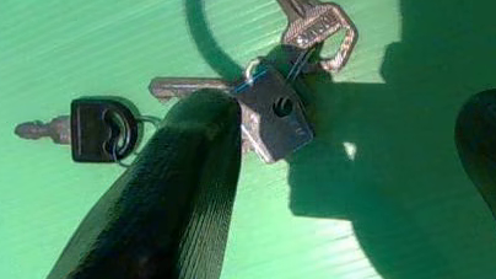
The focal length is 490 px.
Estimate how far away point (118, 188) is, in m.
0.068
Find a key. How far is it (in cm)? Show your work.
Position in the image: (101, 127)
Opposite edges: (15, 130), (138, 130)
Size in the image = 138 - 15 = 123 px
Actual size: about 4.0 cm
Distance = focal length * actual size / size in the image = 490 * 4.0 / 123 = 15.9 cm
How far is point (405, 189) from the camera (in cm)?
13.2
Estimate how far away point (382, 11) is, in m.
0.133
